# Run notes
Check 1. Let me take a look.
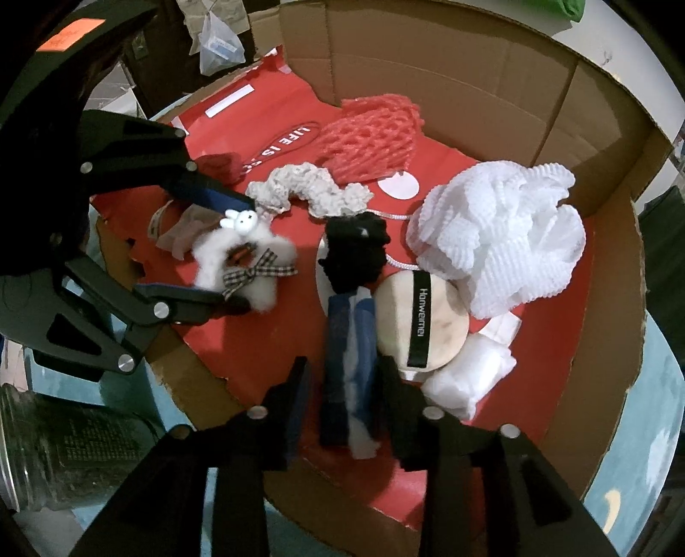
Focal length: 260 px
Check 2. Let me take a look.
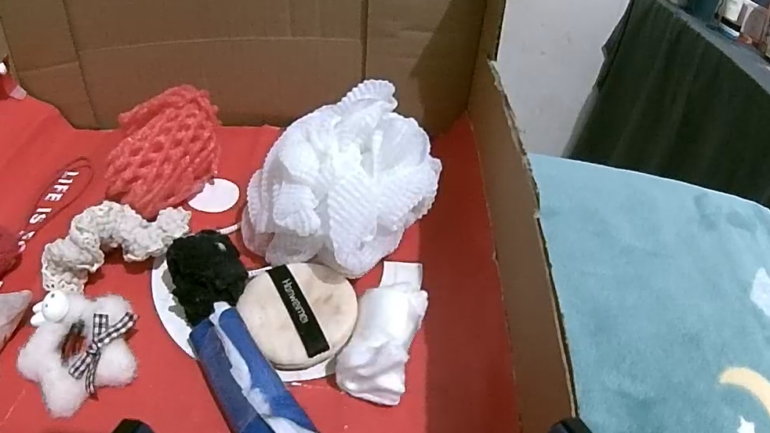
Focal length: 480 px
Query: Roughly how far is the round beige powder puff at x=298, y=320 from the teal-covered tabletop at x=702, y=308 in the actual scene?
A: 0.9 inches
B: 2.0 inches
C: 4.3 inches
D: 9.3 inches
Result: D: 9.3 inches
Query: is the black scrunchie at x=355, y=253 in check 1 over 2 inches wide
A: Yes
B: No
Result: B: No
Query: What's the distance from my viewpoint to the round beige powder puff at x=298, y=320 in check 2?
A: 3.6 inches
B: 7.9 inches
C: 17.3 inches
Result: B: 7.9 inches
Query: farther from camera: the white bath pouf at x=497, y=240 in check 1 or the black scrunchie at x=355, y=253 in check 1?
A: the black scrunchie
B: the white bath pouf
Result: A: the black scrunchie
